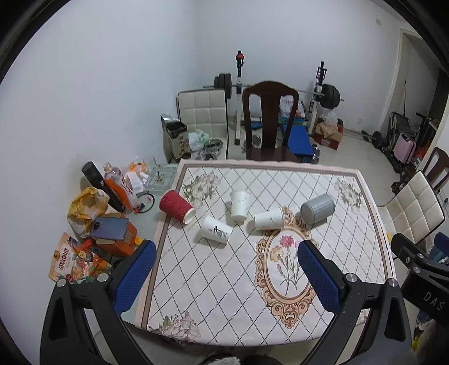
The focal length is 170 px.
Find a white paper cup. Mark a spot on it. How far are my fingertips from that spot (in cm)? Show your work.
Where the fingertips would meet: pixel (224, 235), depth ≈ 13.1 cm
White paper cup: pixel (217, 231), depth ≈ 49.5 cm
Ahead = object depth - fingertip depth = 49.5 - 13.1 = 36.4 cm
Right of the fingertips ≈ -2.2 cm
Down from the fingertips ≈ 8.5 cm
Distance = sqrt(ahead^2 + right^2 + down^2) = sqrt(36.4^2 + (-2.2)^2 + 8.5^2) = 37.4 cm
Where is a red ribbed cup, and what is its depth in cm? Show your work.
Pixel: (172, 204)
Opposite edges: (162, 196), (192, 218)
Apparent size = sqrt((192 - 162)^2 + (218 - 196)^2) = 37 px
Real size ≈ 12.8 cm
Depth = focal length * real size / apparent size = 170 * 12.8 / 37 = 58.8 cm
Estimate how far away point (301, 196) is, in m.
0.625
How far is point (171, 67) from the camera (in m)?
1.036
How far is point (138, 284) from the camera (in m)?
0.085
